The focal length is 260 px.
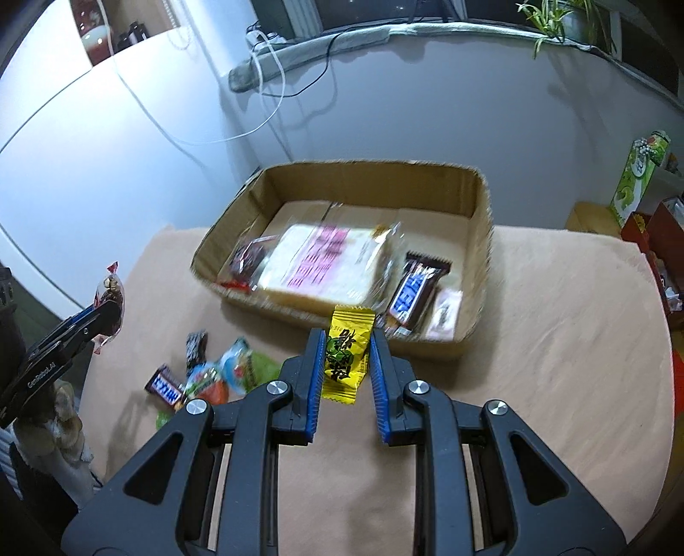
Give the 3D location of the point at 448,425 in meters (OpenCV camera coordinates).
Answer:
(0.028, 0.041, 0.057)

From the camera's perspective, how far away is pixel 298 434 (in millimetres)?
62

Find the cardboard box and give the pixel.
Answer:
(478,239)

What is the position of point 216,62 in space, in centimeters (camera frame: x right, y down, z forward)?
(-34.6, -56.2, 48.4)

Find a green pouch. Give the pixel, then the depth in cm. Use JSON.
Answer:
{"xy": [252, 370], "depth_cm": 20.3}

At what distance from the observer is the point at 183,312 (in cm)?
28.7

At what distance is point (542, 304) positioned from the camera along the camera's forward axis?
0.614 feet

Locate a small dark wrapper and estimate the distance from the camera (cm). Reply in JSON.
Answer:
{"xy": [197, 344], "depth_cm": 24.2}

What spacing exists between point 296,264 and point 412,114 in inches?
19.81

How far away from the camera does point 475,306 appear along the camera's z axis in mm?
154

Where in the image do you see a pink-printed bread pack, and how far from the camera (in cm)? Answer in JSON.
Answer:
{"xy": [324, 265], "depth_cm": 21.5}

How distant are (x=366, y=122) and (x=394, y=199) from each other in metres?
0.405

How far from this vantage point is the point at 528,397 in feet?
0.488

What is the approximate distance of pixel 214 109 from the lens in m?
0.545

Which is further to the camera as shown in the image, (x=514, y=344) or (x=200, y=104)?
(x=200, y=104)

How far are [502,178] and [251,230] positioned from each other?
62.0 cm

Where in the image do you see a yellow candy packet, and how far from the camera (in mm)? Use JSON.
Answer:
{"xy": [347, 355], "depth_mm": 115}

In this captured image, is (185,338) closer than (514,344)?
No

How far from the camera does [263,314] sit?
22.7cm

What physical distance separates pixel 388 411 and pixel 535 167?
0.717 meters

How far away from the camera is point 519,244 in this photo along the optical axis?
0.753 feet

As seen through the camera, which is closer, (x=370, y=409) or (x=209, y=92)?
(x=370, y=409)
